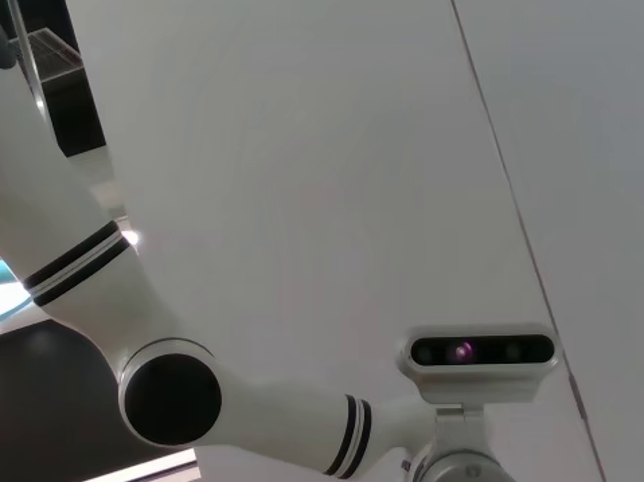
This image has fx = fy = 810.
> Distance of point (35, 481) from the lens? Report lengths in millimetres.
The estimated depth of point (35, 481) from the camera is 3982 mm.
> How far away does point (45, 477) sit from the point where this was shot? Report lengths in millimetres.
Point (45, 477) sits 3965 mm from the camera.
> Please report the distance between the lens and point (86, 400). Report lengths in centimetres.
Point (86, 400) lies at roughly 385.7 cm from the camera.
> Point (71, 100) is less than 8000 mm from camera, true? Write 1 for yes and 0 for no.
1
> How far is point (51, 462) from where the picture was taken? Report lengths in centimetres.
Point (51, 462) lies at roughly 395.1 cm from the camera.
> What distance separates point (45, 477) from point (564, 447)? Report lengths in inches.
The vector from point (45, 477) to point (564, 447) has a length of 145.0 in.
